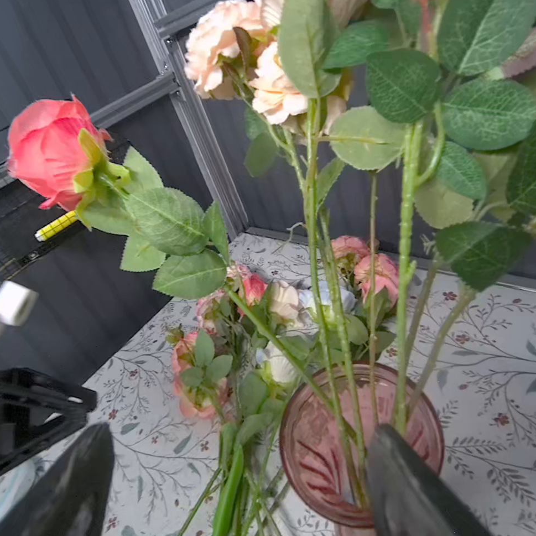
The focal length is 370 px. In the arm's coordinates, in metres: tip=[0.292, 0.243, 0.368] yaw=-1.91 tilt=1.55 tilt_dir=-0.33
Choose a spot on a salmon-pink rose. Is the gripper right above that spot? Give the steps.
Salmon-pink rose: pixel (47, 154)
Spot straight below the gripper: below the image
Gap right in the image: about -0.116 m
Gap up in the image: about 0.188 m
Image right, in the arm's axes = (cos(yaw), sin(yaw)) = (cos(-1.91), sin(-1.91)) = (-0.333, -0.943)
Image up, in the arm's axes = (-sin(yaw), cos(yaw)) = (0.943, -0.333)
Move = gap right * image right + gap up * image up = -0.116 * (-0.333, -0.943) + 0.188 * (0.943, -0.333) = (0.216, 0.047) m
New position = tip + move = (0.292, 0.243) + (0.216, 0.047) = (0.508, 0.290) m
Length of the move = sqrt(0.216^2 + 0.047^2) = 0.221 m
Lined up (within 0.02 m)? 0.221 >= 0.02, so no
